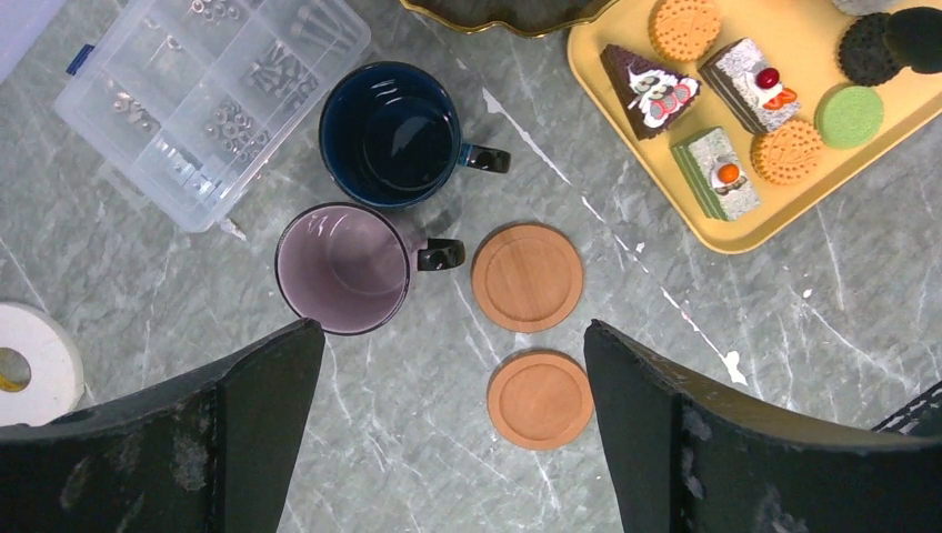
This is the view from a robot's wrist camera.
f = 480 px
Q1. Rotate the picture 90 degrees anticlockwise: which edge, bottom or top, is the green macaron at [849, 116] now closer to?
A1. top

Q2. A point one quarter of the way from the green macaron at [849, 116] toward the mauve mug at [348, 258] lies on which side of the green macaron at [849, 116], left or right?
A2. left

Q3. Which side, right or left, should the arm veer to avoid clipping the yellow tray at [795, 28]?
A3. left

Q4. Which direction, left or right, in the camera's frame, would you tell someone to slide the navy mug at [393, 149] so it sits level with the gripper side to side?
A4. right

